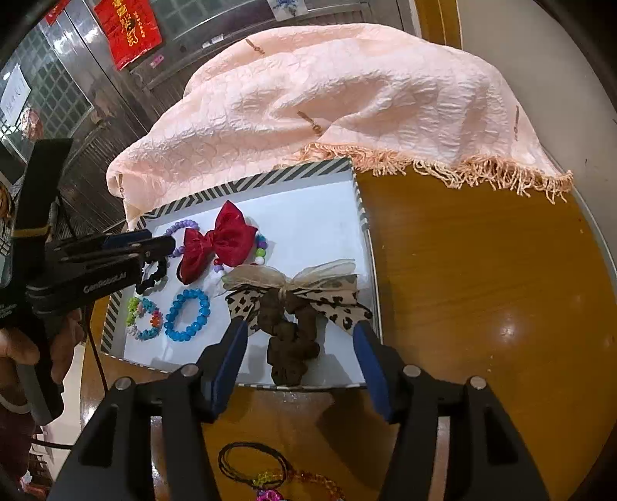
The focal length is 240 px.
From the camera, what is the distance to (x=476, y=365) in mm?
136

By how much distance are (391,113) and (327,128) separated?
102 mm

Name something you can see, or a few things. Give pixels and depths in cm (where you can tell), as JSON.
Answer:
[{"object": "striped-rim tray", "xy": [251, 183], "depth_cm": 27.5}, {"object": "round wooden table", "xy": [482, 289], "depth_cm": 16.2}, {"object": "multicolour bead bracelet", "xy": [260, 251]}, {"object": "red bow", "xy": [220, 241], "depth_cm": 24.2}, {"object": "pink fringed cloth", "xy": [347, 96], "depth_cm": 23.8}, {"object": "brown scrunchie", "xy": [293, 305], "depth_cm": 18.7}]

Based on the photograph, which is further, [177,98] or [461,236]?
[177,98]

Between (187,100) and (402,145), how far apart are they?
0.383 metres

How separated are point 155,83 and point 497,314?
825mm

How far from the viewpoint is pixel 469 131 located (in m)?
0.192

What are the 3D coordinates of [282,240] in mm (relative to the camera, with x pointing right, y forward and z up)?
(-17, 250, 24)

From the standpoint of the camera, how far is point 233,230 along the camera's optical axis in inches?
9.31

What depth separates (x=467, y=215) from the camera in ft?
0.655

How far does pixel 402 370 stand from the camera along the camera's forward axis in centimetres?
7.3

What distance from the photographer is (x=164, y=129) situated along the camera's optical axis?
0.962 ft

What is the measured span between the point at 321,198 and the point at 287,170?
0.051 meters

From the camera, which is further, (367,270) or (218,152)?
(218,152)

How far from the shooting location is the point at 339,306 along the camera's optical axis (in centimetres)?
17.9

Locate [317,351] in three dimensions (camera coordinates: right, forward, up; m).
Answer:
(0.015, 0.175, -0.069)

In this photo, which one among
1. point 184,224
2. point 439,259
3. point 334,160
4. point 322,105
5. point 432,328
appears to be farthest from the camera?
point 184,224

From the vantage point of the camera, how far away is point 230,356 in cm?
8.6
